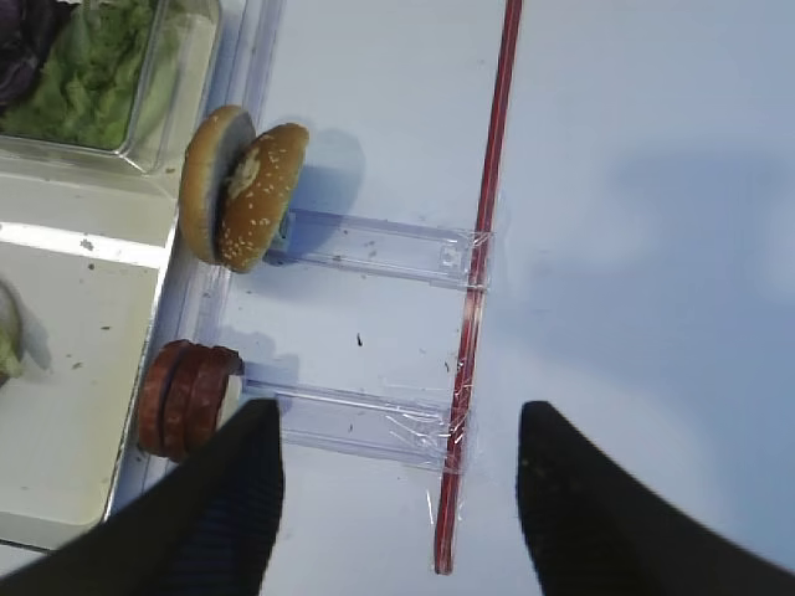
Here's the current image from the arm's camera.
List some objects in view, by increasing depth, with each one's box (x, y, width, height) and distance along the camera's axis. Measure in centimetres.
1. sesame burger bun: [179, 106, 77, 157], 30.9 cm
2. sesame burger bun: [217, 123, 92, 150], 31.4 cm
3. brown burger patty: [138, 340, 53, 116], 32.1 cm
4. brown burger patty: [163, 345, 48, 117], 32.2 cm
5. brown burger patty: [185, 346, 58, 106], 32.7 cm
6. green lettuce: [0, 327, 24, 52], 36.1 cm
7. clear plastic container: [149, 0, 344, 473], 37.6 cm
8. clear plastic container: [0, 0, 221, 174], 37.8 cm
9. purple lettuce: [0, 0, 73, 108], 39.1 cm
10. white tray: [0, 0, 220, 550], 39.8 cm

